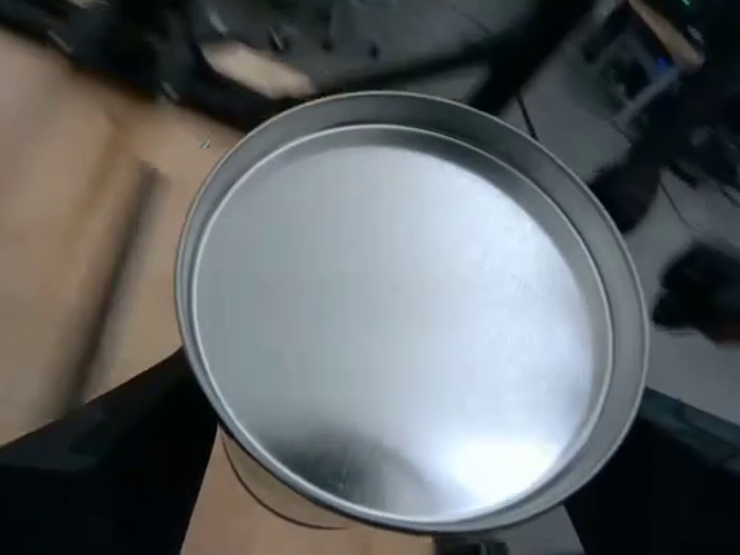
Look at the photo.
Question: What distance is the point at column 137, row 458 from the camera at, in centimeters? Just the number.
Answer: 6.5

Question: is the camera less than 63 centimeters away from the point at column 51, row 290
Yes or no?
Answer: Yes

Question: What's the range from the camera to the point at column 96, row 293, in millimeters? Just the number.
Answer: 362

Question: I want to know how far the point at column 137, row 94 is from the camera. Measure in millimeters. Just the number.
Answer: 512

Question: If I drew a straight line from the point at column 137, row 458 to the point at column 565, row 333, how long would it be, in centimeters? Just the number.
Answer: 6.6

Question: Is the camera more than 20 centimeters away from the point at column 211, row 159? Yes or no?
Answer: Yes

